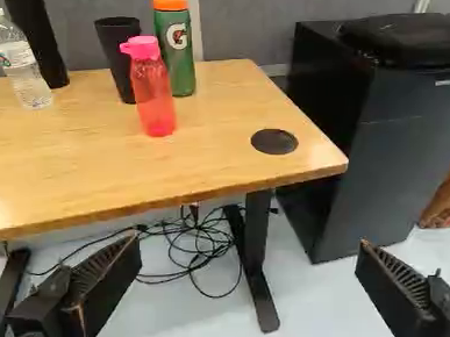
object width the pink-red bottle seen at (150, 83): 66 mm
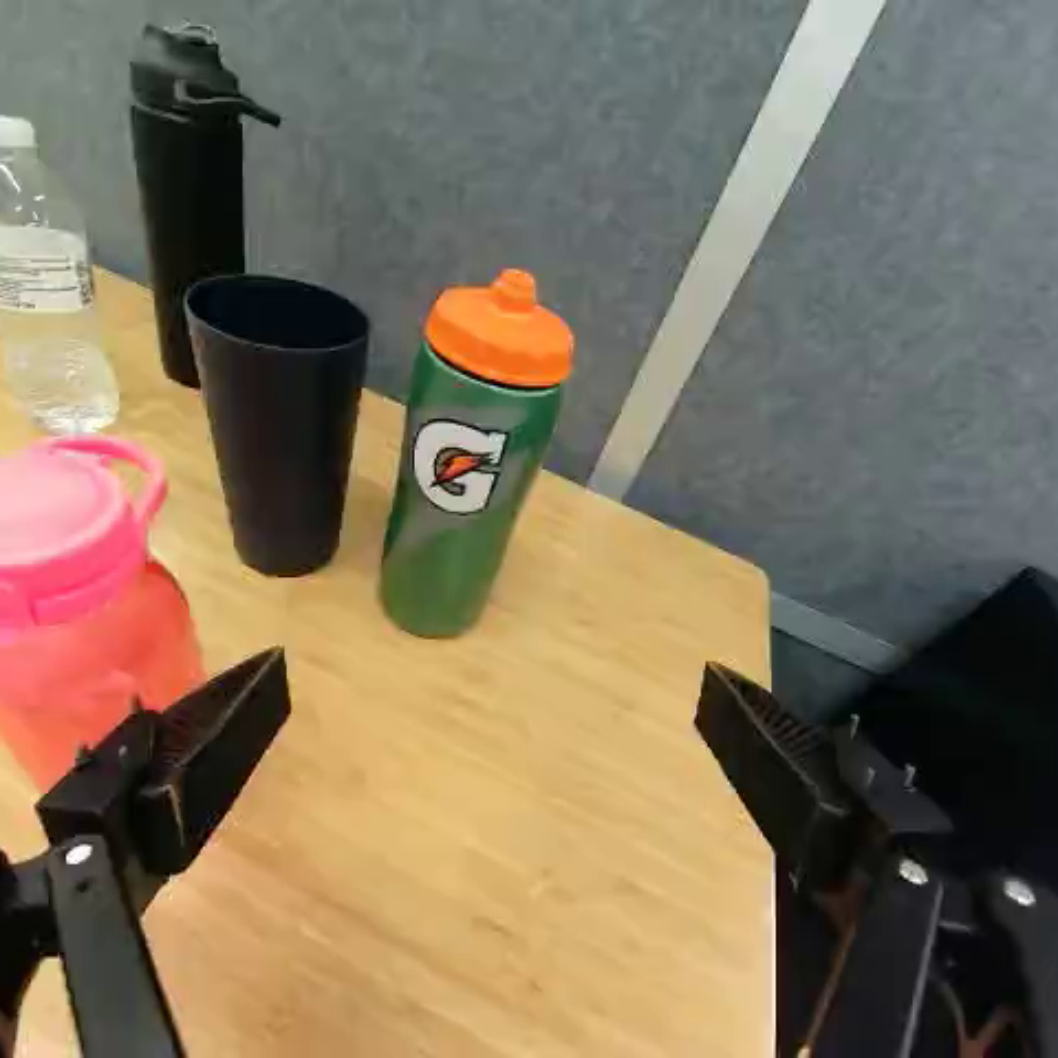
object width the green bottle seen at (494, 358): 72 mm
